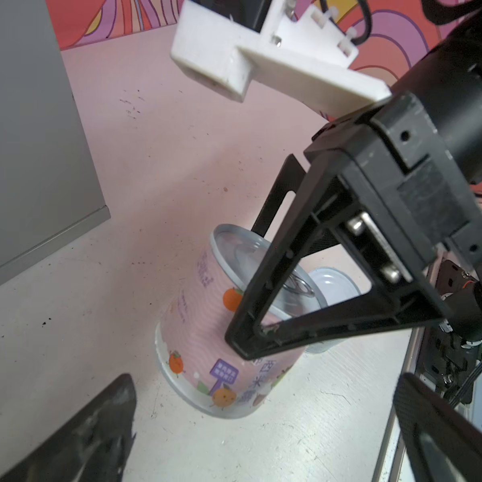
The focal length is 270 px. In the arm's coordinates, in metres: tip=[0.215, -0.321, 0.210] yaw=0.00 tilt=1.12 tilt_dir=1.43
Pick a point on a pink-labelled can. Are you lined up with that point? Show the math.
Pink-labelled can: pixel (203, 334)
Spot straight below the gripper: (238, 407)
Gap right in the image ≈ -0.022 m
Gap up in the image ≈ 0.024 m
Image right, in the arm's axes = (cos(yaw), sin(yaw)) = (cos(0.00), sin(0.00)) = (1.000, 0.000)
Image up, in the arm's axes = (-sin(yaw), cos(yaw)) = (0.000, 1.000)
Move = gap right × image right + gap up × image up = -0.022 × (1.000, 0.000) + 0.024 × (0.000, 1.000) = (-0.022, 0.024) m
New position = tip + move = (0.215, -0.321) + (-0.022, 0.024) = (0.193, -0.297) m
Length of the move = √((-0.022)² + 0.024²) = 0.033 m
Lined up (within 0.02 m)? 0.033 ≥ 0.02, so no
